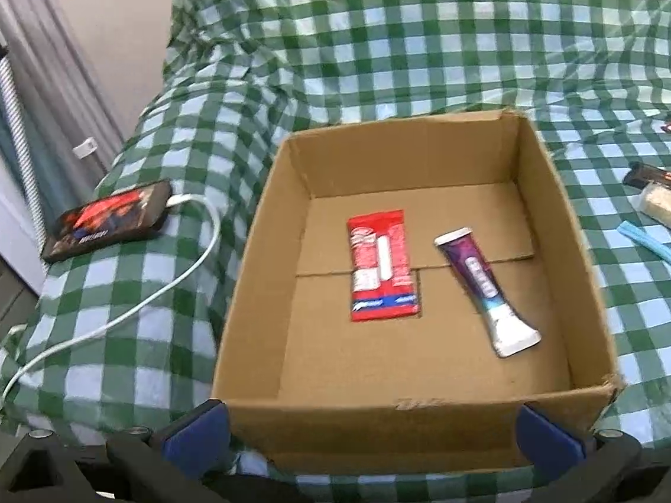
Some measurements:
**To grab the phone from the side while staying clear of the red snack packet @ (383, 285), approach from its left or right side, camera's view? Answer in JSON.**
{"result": "left"}

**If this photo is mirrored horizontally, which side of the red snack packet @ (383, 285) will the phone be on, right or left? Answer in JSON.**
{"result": "right"}

